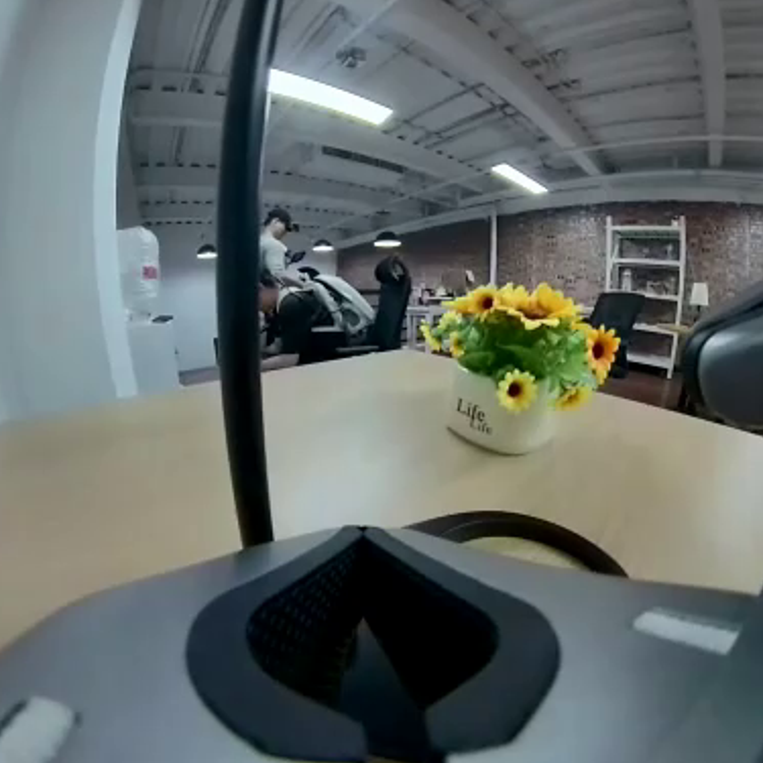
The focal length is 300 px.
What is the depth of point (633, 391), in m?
2.519
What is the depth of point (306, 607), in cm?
6.6
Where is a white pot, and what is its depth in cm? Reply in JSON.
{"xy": [479, 420], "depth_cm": 29.6}
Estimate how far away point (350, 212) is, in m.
5.038
